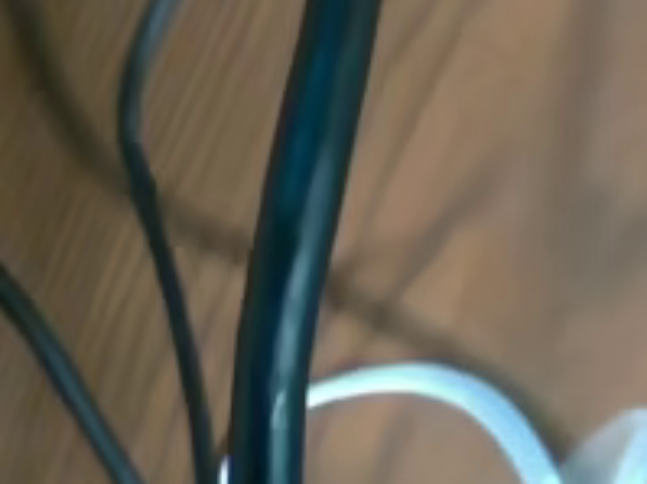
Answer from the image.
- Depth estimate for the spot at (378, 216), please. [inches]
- Its depth is about 11.1 inches.
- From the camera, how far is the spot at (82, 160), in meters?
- Roughly 0.282 meters from the viewpoint.
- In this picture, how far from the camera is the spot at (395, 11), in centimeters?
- Close to 29.8 centimeters.
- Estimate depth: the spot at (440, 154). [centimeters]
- That's 28.8 centimeters.
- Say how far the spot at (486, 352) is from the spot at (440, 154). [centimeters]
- Looks like 5.5 centimeters.
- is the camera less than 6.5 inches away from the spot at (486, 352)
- No.
